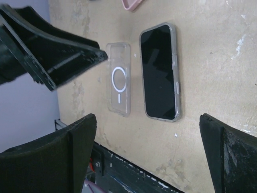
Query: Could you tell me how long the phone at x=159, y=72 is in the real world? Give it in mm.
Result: Best guess, 152 mm.
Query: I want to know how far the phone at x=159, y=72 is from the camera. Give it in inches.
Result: About 11.0 in.
